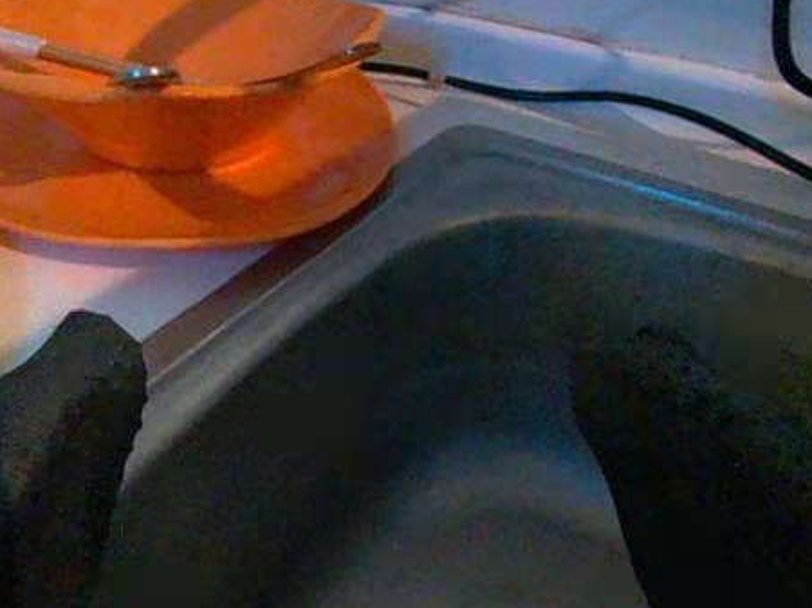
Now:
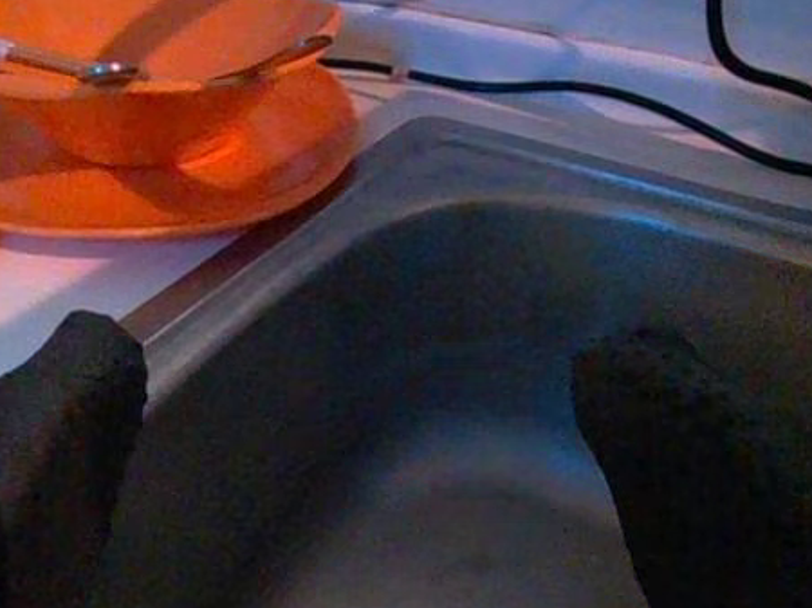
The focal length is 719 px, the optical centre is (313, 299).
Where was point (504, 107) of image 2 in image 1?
[546, 117]
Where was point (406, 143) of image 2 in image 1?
[445, 153]
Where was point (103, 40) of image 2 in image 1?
[135, 39]
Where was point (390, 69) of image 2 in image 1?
[426, 74]
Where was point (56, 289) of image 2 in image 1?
[80, 298]
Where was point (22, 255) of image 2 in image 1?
[48, 261]
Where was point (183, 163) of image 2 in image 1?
[216, 169]
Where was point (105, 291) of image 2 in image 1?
[131, 303]
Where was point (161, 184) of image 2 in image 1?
[193, 192]
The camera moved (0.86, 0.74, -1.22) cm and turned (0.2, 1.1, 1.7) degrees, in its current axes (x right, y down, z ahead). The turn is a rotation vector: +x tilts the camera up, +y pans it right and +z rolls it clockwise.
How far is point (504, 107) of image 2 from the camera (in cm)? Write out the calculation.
In image 1: (546, 117)
Lens distortion: small
Corrected for the turn = (546, 117) rotated by (-0.2, -1.1, -1.7) degrees = (525, 114)
Disparity in x = 525 - 504 = 21 px
Pixels from centre = 525 - 313 = 212 px
Depth = (focal length * move right - pixels from centre * move ahead) / disparity = (719 * 0.86 - 212 * (-1.22)) / 21 = (618.34 - (-258.64)) / 21 = 876.98 / 21 = 41.8 cm
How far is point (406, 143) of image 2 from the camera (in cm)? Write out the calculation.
In image 1: (445, 153)
Lens distortion: small
Corrected for the turn = (445, 153) rotated by (-0.2, -1.1, -1.7) degrees = (426, 152)
Disparity in x = 426 - 406 = 20 px
Pixels from centre = 426 - 313 = 113 px
Depth = (focal length * move right - pixels from centre * move ahead) / disparity = (719 * 0.86 - 113 * (-1.22)) / 20 = (618.34 - (-137.86)) / 20 = 756.2 / 20 = 37.8 cm
